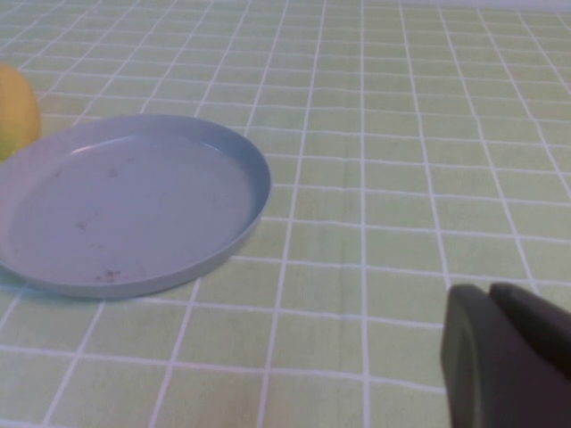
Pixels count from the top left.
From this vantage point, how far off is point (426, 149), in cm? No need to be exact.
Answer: 46 cm
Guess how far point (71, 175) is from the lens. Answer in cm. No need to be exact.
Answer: 40 cm
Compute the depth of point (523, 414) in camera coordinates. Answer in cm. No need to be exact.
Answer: 7 cm
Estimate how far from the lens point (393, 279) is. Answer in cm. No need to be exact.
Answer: 33 cm
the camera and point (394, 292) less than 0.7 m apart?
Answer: yes
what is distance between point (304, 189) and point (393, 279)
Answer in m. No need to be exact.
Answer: 0.11 m
